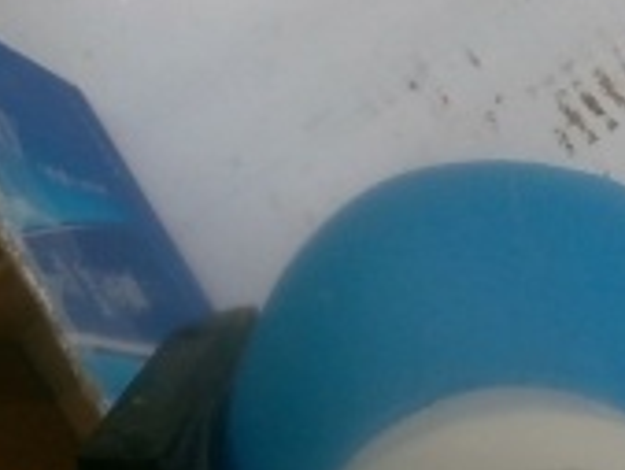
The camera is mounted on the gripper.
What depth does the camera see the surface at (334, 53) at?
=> Approximately 40 centimeters.
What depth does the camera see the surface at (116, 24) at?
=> Approximately 42 centimeters.
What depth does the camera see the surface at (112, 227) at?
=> Approximately 34 centimeters.
